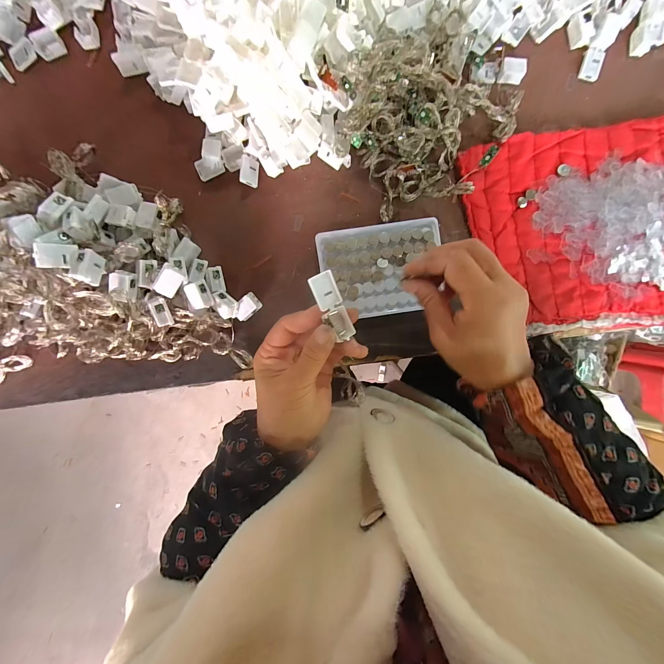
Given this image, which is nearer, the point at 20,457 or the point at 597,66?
the point at 597,66

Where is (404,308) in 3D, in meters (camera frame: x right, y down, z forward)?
(0.077, -0.025, 0.308)

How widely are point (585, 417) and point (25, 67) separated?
629 mm

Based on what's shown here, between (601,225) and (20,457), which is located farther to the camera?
(20,457)

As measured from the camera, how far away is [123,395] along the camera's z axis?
1.022 metres

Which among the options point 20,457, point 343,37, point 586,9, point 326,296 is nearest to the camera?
point 326,296

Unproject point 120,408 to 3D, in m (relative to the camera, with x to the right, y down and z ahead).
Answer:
(-0.755, 0.274, 1.031)

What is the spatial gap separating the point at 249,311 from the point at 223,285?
3.9 cm

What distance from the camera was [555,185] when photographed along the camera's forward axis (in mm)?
310

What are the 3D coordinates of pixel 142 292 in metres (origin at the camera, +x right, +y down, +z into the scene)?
(-0.189, -0.039, 0.288)

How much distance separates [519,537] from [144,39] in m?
0.538

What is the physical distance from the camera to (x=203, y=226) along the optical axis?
0.314 m

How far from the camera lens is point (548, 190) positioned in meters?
0.310

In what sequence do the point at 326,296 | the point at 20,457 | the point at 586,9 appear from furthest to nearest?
the point at 20,457 > the point at 586,9 > the point at 326,296

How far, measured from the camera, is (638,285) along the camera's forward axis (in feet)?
1.028

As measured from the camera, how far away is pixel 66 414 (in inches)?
39.98

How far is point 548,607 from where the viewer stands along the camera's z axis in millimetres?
152

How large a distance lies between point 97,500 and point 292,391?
4.226 feet

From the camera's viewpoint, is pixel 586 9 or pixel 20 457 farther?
pixel 20 457

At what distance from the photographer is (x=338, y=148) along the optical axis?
28.8 cm

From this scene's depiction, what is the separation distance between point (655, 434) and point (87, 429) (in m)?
1.570

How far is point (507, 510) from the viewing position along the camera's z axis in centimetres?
18.8

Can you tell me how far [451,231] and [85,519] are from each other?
148.5 cm
